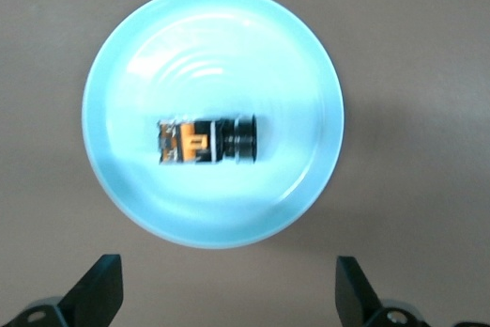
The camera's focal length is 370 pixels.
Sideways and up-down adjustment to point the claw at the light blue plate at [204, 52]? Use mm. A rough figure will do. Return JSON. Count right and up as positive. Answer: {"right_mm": -24, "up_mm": 115}
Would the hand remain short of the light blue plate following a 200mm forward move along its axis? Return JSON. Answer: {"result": false}
